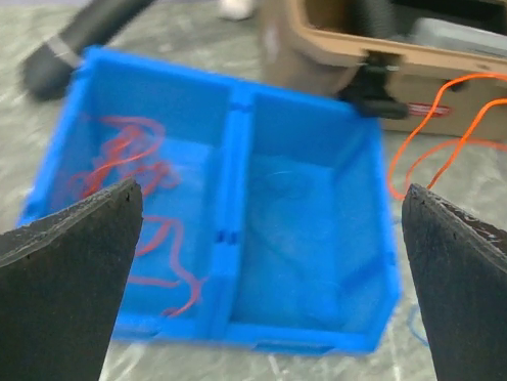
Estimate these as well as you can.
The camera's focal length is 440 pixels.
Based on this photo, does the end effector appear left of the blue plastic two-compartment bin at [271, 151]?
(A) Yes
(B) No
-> (B) No
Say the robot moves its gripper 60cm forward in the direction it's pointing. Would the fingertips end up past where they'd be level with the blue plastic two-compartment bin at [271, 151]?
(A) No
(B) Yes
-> (B) Yes
